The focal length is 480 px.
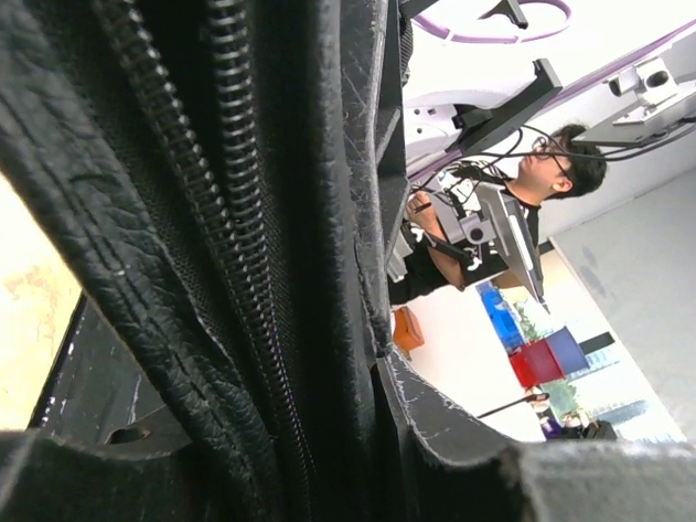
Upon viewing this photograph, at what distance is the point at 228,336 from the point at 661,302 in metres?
3.22

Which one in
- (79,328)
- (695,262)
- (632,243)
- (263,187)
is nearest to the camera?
(263,187)

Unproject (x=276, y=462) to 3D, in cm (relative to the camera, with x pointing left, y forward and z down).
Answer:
(1.2, 8.0, 3.4)

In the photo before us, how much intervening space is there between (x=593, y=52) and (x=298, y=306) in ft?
2.47

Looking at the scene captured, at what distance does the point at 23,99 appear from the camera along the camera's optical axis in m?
0.05

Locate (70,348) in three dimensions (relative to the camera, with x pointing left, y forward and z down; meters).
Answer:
(0.205, 0.348, 0.064)

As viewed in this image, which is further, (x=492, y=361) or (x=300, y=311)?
(x=492, y=361)

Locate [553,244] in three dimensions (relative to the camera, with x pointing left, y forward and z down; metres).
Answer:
(-1.389, 3.183, -0.112)

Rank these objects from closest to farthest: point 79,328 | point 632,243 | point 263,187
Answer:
point 263,187 < point 79,328 < point 632,243

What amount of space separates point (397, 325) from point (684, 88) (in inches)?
91.50

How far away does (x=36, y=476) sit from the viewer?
0.04 metres

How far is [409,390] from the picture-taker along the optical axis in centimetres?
9.5

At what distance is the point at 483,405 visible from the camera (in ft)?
8.94

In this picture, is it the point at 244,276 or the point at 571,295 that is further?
the point at 571,295

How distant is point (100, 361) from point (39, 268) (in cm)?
8.4

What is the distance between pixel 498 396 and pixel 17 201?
2729 millimetres

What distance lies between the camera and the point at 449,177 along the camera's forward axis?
80.1 cm

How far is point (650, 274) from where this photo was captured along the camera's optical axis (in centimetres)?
280.3

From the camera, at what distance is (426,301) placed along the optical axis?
3191 millimetres

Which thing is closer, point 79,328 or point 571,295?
point 79,328

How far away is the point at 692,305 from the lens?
2.62m

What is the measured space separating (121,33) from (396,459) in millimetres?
70

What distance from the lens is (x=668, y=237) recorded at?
285.8 cm
